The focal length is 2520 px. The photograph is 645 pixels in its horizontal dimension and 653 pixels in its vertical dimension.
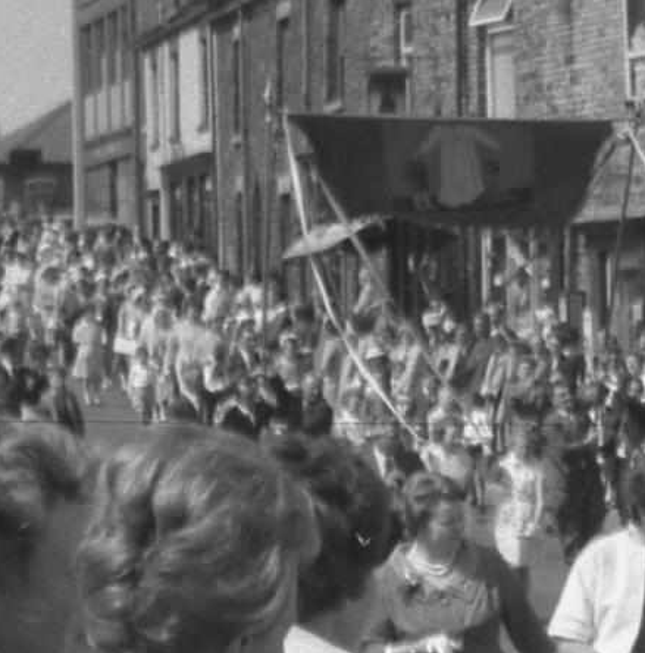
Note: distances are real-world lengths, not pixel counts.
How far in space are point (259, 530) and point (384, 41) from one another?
39.9 ft

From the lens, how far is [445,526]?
734cm

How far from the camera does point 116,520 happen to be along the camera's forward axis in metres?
2.47

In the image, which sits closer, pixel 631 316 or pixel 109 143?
pixel 109 143

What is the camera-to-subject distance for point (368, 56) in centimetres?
1418

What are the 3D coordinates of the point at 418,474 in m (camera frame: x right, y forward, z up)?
(0.30, 7.83, -0.46)

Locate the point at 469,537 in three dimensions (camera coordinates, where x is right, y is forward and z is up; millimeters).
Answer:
(434, 7423, -626)

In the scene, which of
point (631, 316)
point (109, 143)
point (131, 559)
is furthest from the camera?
point (631, 316)

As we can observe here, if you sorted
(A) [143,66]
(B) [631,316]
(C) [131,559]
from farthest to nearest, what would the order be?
(B) [631,316] > (A) [143,66] > (C) [131,559]

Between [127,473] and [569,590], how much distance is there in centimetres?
502

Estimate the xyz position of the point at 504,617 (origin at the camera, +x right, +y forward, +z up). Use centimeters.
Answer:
(54, 744, -86)

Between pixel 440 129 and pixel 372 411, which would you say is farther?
pixel 372 411

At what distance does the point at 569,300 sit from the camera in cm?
1368

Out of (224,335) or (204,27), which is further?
(224,335)

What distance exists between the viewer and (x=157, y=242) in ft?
37.6

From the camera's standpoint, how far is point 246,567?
7.91 ft

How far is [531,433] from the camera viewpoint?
1488 cm

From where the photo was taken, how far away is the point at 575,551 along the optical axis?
1864 cm

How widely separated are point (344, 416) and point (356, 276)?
147cm

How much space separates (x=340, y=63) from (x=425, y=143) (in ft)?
13.6

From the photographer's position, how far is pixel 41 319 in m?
16.2

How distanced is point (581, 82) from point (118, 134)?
497cm

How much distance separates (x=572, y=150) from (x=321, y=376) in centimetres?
200
